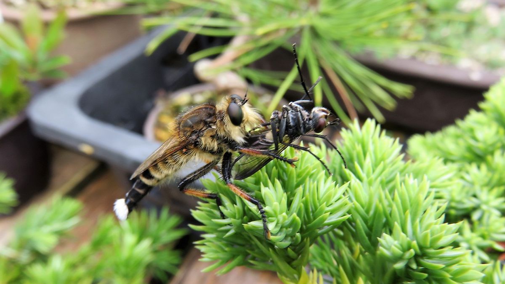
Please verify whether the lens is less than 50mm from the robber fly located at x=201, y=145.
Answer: nope
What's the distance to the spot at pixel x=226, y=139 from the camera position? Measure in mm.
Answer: The distance from the camera to the spot at pixel x=226, y=139 is 65mm.
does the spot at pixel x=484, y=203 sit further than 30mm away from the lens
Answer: yep
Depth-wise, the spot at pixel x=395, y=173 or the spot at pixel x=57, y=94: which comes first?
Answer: Checking the spot at pixel x=395, y=173 against the spot at pixel x=57, y=94, the one with less depth is the spot at pixel x=395, y=173.
